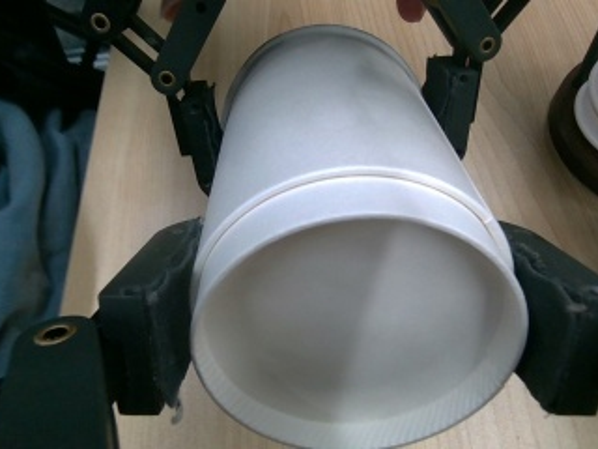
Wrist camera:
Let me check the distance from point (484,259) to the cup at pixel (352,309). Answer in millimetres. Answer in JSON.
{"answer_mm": 25}
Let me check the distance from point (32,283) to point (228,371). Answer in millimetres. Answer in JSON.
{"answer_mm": 160}
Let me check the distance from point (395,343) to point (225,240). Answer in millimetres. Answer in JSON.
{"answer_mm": 39}
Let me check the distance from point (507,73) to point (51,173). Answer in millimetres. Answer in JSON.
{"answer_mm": 275}
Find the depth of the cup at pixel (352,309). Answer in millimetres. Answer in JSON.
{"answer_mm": 77}
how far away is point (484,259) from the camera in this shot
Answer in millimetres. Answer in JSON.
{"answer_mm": 70}
